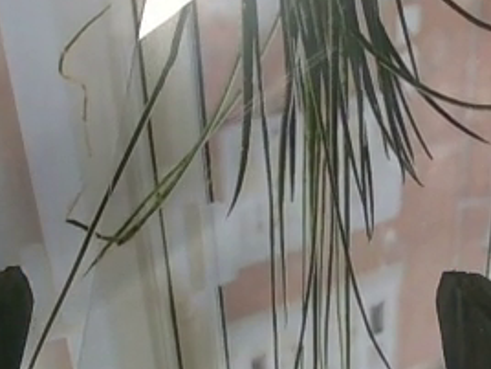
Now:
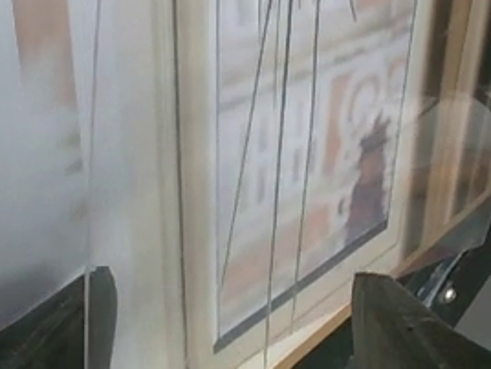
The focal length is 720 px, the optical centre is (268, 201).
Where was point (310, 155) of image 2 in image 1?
out of view
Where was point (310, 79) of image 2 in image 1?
out of view
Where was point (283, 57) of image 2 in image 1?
out of view
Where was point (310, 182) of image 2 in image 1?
out of view
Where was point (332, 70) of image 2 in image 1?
out of view
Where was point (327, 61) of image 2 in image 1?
out of view
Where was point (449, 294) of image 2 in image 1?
out of view
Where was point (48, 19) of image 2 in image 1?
out of view
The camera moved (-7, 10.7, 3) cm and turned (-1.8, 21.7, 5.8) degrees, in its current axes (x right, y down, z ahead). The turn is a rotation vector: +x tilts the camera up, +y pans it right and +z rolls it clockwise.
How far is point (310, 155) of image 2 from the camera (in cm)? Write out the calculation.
In image 1: out of view, so can't triangulate
Depth ~ 22.0 cm
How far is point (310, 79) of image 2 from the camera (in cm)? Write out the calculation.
In image 1: out of view, so can't triangulate
Depth ~ 20.6 cm
